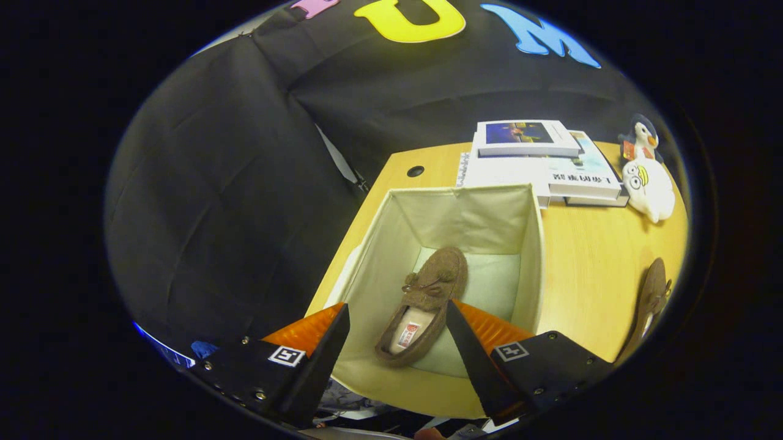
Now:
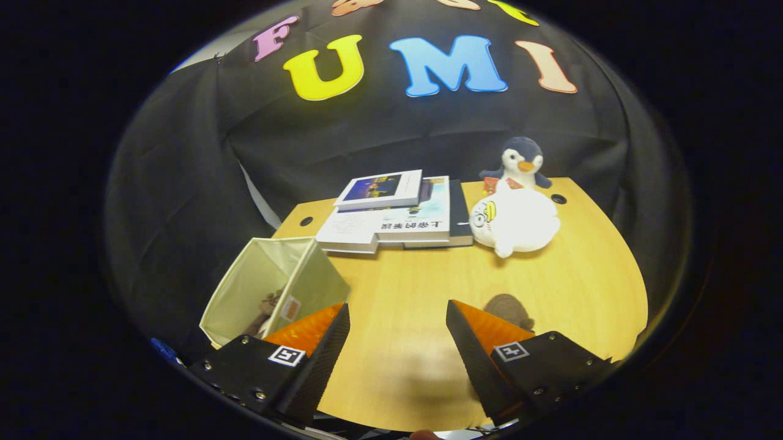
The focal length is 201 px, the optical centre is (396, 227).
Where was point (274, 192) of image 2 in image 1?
[360, 142]
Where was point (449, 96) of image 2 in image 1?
[558, 60]
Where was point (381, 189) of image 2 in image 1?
[530, 135]
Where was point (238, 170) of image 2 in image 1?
[310, 125]
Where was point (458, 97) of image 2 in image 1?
[567, 63]
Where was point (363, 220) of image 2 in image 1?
[521, 168]
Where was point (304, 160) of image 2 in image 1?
[401, 105]
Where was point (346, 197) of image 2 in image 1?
[487, 140]
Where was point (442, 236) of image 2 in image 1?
[613, 194]
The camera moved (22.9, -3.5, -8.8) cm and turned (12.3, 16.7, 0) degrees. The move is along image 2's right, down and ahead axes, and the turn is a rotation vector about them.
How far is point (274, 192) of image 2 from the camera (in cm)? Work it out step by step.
Match in image 1: (360, 142)
Lens distortion: too large to triangulate
Depth by eye ≈ 90.5 cm
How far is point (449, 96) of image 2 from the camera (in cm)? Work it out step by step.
Match in image 1: (558, 60)
Lens distortion: too large to triangulate
Depth by eye ≈ 52.0 cm
